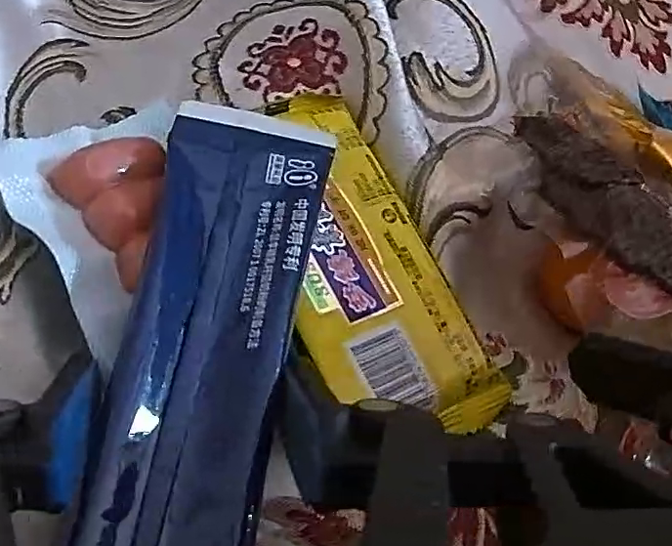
Looking through the camera, the white sausage pack at pixel (74,198) is about 182mm away.
From the lens, the long navy-blue stick packet at pixel (215,306) is about 150mm away.
Looking through the camera, the yellow bar wrapper at pixel (376,276) is about 193mm away.
The range from the camera to pixel (268,329) is 150mm.
Comparing pixel (210,49) and pixel (108,443), the smaller distance from the camera belongs to pixel (108,443).
Pixel (525,153) lies at roughly 244mm from the camera.
